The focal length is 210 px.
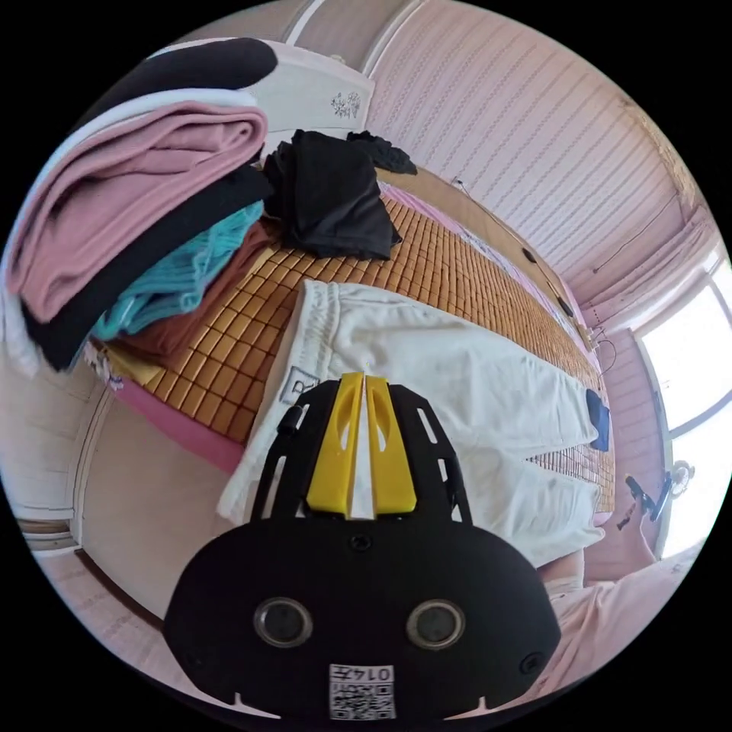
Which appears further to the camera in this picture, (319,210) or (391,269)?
(391,269)

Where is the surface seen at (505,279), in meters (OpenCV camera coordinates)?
(0.450, -0.305, 0.577)

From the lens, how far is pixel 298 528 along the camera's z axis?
0.155 feet

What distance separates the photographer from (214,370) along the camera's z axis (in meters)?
0.196

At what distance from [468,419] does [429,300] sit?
0.215 m

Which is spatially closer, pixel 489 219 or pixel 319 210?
pixel 319 210

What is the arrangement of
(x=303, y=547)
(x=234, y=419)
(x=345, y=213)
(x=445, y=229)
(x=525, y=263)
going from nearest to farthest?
(x=303, y=547) → (x=234, y=419) → (x=345, y=213) → (x=445, y=229) → (x=525, y=263)

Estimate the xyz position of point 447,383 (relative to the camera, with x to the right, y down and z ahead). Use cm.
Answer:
(10.8, 1.4, 28.1)

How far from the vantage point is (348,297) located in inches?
10.17

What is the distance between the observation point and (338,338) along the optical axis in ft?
0.769

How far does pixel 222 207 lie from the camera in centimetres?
12.2

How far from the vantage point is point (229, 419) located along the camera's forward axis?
186mm

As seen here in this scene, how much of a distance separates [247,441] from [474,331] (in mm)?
368

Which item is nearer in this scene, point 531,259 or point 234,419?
point 234,419

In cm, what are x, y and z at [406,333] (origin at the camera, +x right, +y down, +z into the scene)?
(4.9, -5.1, 27.5)

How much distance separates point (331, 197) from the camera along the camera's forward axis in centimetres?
24.7

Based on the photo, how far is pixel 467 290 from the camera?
429 millimetres

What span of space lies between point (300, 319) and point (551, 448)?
549 millimetres

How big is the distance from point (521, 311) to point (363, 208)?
1.751 feet

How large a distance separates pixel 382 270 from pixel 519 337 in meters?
0.390

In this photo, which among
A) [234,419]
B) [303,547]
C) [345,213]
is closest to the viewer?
[303,547]

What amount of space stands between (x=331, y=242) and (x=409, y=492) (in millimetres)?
306

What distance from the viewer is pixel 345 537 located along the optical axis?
4.6 cm
